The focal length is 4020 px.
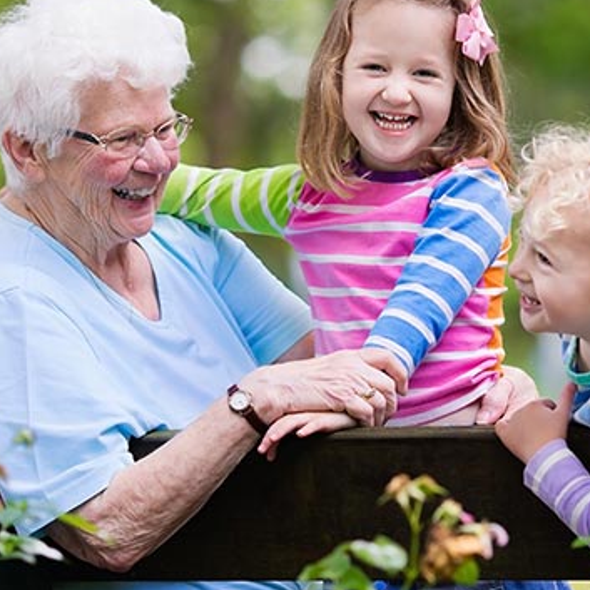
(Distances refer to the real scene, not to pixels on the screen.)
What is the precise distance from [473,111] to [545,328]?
113 cm

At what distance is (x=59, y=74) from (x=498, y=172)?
31.6 inches

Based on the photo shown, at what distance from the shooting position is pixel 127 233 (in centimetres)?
676

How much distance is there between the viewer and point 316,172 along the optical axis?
275 inches

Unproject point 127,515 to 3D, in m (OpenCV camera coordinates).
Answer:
(-0.24, 0.31, 5.72)

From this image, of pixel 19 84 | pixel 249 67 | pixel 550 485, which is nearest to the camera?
pixel 550 485

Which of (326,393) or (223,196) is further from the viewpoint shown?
(223,196)

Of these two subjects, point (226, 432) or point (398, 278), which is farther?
point (398, 278)

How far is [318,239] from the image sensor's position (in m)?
7.03

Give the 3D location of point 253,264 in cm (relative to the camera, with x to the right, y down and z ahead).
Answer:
(-8, -6, 772)

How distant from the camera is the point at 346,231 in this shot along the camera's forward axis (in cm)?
693

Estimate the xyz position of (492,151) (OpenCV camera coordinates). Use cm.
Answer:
(34, -25, 692)

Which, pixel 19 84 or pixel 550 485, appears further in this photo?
pixel 19 84

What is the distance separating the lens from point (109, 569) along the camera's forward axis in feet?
19.2

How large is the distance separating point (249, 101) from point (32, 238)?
135 feet

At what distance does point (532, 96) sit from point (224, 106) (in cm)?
665

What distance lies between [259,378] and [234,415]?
0.19m

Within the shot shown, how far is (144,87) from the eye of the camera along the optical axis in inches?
264

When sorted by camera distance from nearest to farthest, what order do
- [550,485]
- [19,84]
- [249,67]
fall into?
[550,485]
[19,84]
[249,67]

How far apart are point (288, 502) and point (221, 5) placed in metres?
38.6

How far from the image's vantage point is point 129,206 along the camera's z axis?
22.1ft

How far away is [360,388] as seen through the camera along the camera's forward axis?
600 cm

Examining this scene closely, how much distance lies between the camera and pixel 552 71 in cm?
3294
